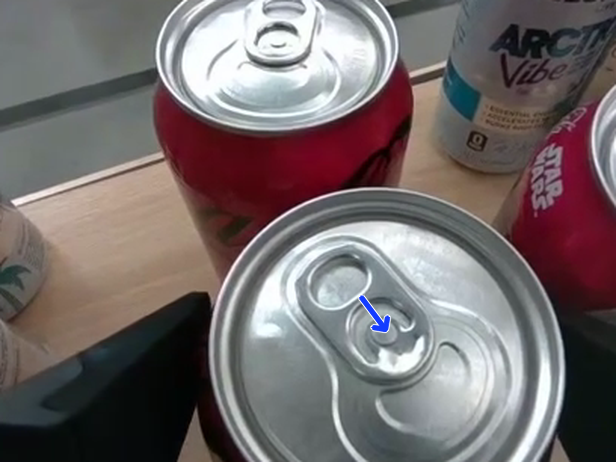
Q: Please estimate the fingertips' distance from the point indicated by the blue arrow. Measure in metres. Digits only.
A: 0.04
